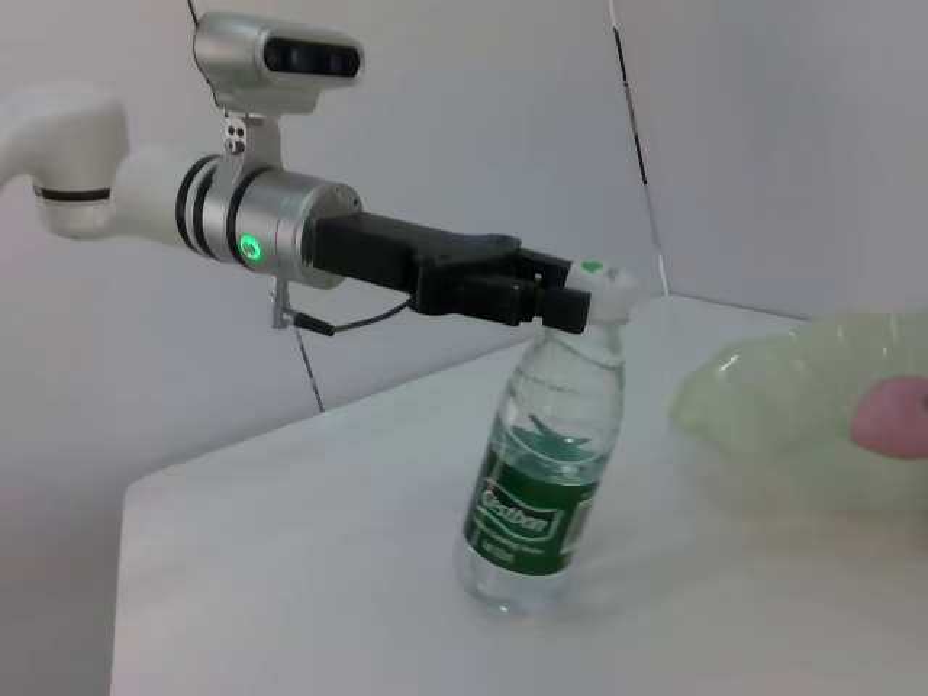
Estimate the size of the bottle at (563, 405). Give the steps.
Physical size: about 18.7 cm
Opposite edges: (494, 607), (611, 267)
Size in pixels = sqrt((611 - 494)^2 + (607 - 267)^2) = 360 px
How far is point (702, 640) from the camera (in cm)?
39.9
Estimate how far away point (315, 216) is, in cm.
41.9
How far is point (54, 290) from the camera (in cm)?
78.3
